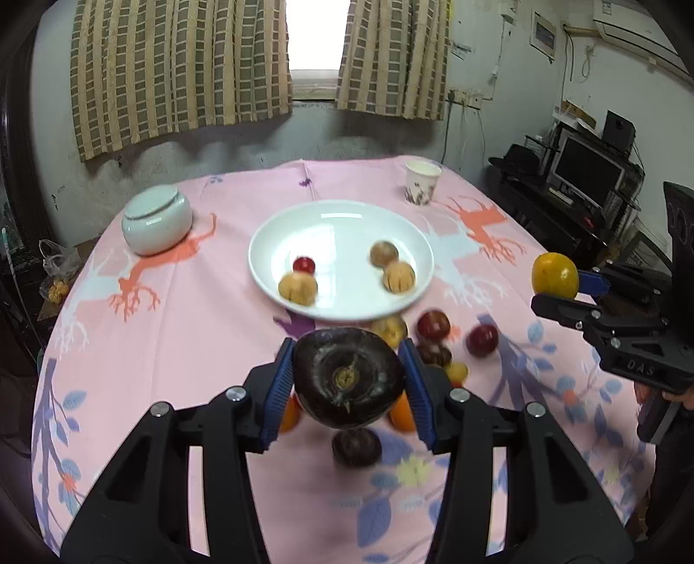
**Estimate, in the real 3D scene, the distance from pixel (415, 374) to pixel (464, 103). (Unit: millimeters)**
1383mm

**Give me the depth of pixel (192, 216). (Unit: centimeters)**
42.7cm

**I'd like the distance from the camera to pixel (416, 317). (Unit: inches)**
12.6in

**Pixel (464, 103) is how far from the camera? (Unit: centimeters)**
101.0cm

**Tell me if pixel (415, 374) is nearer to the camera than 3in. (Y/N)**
N

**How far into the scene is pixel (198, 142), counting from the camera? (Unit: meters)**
0.837m

